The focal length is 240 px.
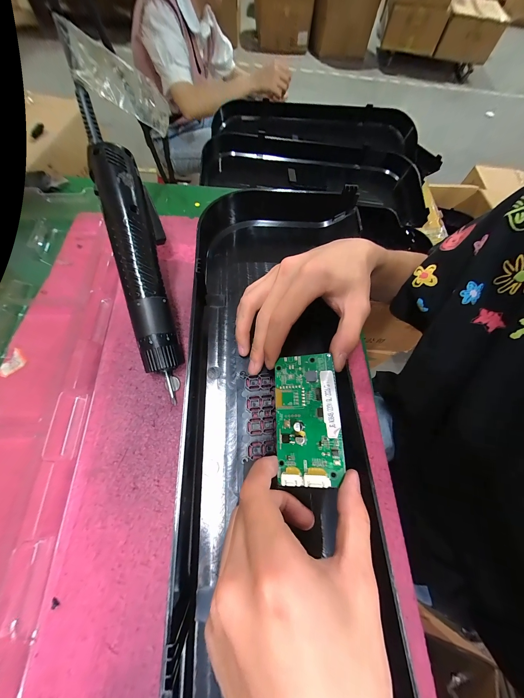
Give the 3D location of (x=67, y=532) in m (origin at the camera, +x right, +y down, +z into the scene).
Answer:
(-0.139, 0.131, 0.172)

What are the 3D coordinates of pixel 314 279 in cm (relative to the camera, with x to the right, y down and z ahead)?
(4.0, -5.3, 18.3)

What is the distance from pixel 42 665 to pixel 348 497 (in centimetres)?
21.0

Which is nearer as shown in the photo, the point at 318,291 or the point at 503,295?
the point at 318,291

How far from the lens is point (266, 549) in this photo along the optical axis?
0.11 meters

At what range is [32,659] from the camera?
14.5cm

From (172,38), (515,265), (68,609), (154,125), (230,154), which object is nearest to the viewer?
(68,609)

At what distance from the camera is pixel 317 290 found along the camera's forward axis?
186mm

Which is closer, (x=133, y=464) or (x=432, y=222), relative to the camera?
(x=133, y=464)

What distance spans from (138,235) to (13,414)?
18.0 cm

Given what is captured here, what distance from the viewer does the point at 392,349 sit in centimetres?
80.7

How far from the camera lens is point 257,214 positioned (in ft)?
0.98

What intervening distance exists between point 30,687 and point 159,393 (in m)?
0.18

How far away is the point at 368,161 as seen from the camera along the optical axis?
56.1 cm

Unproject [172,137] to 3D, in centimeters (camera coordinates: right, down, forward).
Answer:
(-38.2, -90.0, 102.2)

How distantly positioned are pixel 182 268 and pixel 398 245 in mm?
573

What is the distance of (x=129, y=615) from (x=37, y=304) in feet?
0.91

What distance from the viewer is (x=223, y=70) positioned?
3.507ft

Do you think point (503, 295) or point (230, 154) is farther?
point (230, 154)

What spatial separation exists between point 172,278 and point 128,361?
103mm

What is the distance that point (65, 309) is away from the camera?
0.795ft

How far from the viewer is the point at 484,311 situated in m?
0.25

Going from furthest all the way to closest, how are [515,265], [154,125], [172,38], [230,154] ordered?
[154,125]
[172,38]
[230,154]
[515,265]
